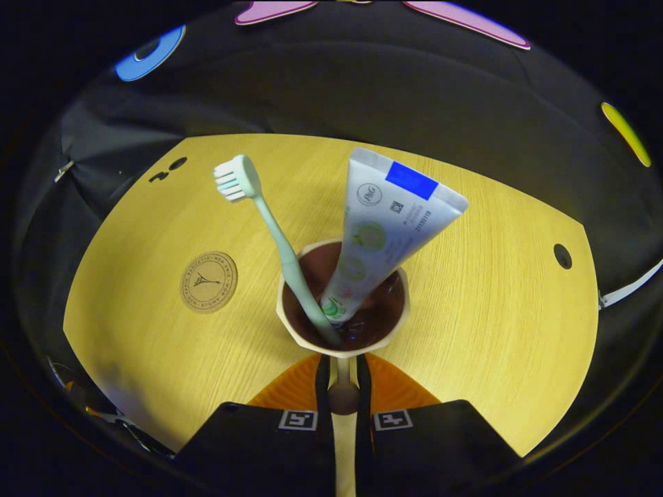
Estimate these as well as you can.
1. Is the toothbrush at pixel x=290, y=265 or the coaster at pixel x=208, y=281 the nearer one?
toothbrush
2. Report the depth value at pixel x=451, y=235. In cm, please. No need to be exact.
26
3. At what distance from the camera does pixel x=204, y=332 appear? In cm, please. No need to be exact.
21
